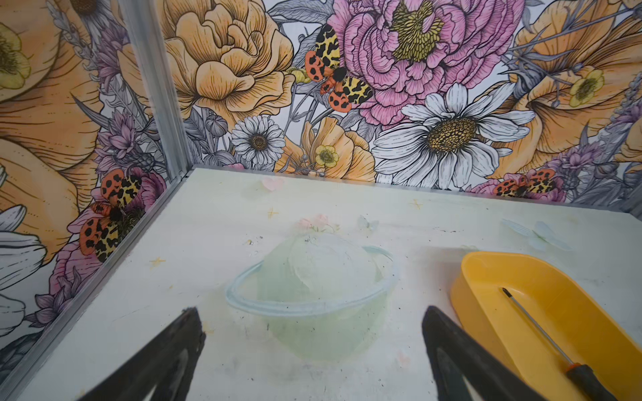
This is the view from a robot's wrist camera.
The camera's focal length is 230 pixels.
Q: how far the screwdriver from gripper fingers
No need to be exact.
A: 41 cm
